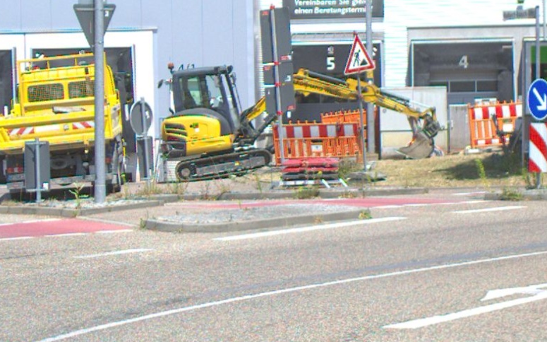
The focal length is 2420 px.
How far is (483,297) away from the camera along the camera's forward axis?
20.0 m

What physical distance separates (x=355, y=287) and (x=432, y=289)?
0.73 meters

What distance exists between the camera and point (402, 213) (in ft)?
104

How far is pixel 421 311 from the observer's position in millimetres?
18652

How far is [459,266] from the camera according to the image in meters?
23.5

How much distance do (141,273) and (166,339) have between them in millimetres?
6168

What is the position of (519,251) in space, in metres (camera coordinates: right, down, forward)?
(2.56, 0.83, 25.52)

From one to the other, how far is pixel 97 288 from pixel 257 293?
56.8 inches

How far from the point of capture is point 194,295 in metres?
20.1

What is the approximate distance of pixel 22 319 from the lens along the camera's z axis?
58.7ft

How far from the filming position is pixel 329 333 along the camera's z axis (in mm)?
16982

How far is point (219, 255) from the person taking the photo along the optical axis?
2512 centimetres

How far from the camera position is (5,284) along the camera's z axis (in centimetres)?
2144

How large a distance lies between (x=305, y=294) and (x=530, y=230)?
8.89m

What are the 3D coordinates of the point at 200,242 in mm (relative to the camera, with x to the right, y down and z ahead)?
(-807, 787, 26799)

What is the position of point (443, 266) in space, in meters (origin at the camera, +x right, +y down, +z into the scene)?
(1.63, 0.91, 23.44)
